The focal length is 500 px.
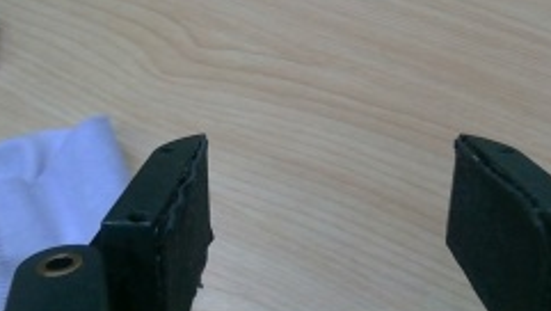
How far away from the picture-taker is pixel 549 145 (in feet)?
0.676

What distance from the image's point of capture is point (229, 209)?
0.647 ft

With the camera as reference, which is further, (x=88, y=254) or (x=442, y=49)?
(x=442, y=49)

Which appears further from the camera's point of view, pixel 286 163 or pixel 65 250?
pixel 286 163

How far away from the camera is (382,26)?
0.854ft

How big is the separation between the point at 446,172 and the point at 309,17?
0.118m

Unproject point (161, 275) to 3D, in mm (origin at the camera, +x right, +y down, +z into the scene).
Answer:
(-16, 17, 72)

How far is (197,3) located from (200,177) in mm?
213

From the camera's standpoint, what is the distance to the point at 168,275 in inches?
2.89

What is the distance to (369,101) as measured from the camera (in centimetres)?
22.8

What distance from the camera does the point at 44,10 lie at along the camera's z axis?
0.288 meters

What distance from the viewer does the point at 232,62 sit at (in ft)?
0.820

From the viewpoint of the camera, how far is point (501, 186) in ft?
0.262

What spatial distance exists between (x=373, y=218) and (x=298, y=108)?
0.065m

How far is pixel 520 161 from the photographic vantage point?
0.086 meters

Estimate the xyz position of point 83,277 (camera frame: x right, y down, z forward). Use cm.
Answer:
(-2.5, 1.6, 6.5)

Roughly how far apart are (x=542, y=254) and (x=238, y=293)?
12.2 cm

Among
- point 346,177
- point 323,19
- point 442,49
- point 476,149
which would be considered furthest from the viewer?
point 323,19

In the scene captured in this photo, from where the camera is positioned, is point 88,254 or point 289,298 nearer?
point 88,254

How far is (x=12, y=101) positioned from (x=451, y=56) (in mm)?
216

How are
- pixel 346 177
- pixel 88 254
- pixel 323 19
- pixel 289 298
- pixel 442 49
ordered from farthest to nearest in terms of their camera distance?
pixel 323 19
pixel 442 49
pixel 346 177
pixel 289 298
pixel 88 254

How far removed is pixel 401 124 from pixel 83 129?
0.133 metres

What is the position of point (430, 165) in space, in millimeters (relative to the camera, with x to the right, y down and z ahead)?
(64, 4, 204)
